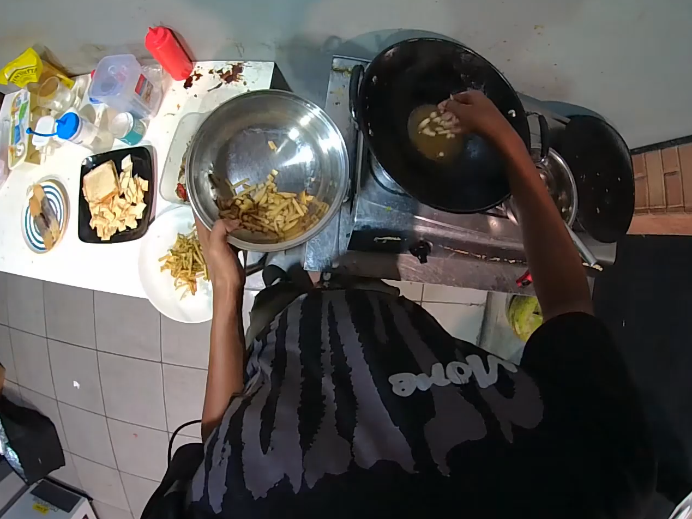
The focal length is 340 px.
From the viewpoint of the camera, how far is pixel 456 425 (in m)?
0.199

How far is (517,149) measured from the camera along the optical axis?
15.11 inches

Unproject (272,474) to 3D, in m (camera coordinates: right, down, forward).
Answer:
(-0.048, 0.147, 0.191)

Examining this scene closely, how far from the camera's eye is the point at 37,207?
615 millimetres

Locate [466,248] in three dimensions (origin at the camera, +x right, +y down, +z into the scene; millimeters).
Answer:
(241, -23, 643)

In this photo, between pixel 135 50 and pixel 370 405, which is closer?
pixel 370 405

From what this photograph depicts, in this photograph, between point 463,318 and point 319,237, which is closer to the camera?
point 319,237

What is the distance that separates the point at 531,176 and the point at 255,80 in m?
0.631

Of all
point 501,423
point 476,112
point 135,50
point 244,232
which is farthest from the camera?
point 135,50

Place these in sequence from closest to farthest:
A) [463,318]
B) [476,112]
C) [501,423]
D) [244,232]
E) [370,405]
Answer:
[501,423] → [370,405] → [476,112] → [244,232] → [463,318]

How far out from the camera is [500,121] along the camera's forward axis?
399 millimetres

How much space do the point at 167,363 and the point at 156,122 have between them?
1189mm

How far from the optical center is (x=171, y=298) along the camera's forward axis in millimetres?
674

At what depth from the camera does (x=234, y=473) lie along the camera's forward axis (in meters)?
0.201

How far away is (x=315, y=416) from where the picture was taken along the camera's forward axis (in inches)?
9.58

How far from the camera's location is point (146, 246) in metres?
0.660

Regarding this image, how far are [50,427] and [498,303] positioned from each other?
272.6 centimetres

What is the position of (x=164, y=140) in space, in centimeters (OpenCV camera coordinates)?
(-42.7, -28.8, 67.9)

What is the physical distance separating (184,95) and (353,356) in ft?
2.403

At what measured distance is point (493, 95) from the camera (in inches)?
20.92

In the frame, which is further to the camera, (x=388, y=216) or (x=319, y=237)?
(x=319, y=237)

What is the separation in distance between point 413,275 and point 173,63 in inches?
29.14

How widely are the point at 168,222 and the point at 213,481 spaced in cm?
61.1
